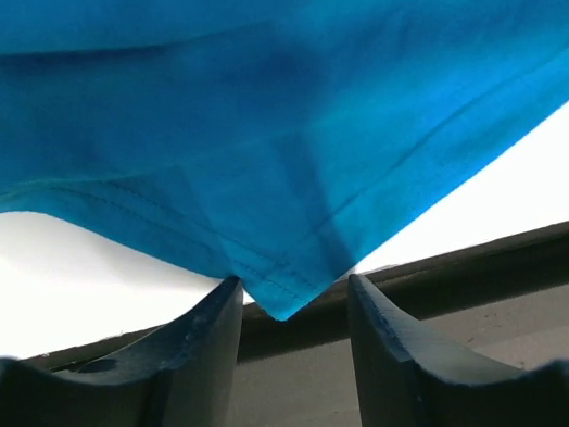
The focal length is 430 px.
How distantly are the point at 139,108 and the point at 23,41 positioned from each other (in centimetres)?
2.5

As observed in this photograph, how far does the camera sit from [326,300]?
163 millimetres

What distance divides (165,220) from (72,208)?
2.5 centimetres

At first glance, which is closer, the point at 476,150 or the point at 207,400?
the point at 207,400

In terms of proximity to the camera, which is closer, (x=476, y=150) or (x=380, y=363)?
(x=380, y=363)

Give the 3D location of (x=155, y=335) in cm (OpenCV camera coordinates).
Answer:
(-2.8, 2.7, 9.3)

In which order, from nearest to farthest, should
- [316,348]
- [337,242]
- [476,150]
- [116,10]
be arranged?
1. [116,10]
2. [476,150]
3. [337,242]
4. [316,348]

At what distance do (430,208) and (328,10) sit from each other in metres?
0.067

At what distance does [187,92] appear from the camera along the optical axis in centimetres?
10.0

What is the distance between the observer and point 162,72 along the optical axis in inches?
3.83

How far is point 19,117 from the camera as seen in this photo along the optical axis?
3.93 inches

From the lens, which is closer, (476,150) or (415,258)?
(476,150)

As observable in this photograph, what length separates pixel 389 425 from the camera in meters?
0.080

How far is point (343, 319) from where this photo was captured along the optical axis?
169 mm

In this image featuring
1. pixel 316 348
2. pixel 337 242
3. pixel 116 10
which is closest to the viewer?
pixel 116 10

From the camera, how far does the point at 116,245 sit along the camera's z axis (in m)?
0.133

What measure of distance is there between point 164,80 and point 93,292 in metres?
0.085

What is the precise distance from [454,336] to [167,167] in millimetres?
138

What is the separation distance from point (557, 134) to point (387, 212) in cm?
5.2

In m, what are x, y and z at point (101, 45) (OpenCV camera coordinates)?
(-0.039, -0.035, 0.092)

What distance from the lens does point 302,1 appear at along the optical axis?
8.8 centimetres

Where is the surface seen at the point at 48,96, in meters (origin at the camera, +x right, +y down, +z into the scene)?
(-0.053, -0.026, 0.098)

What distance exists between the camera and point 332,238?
0.447 feet
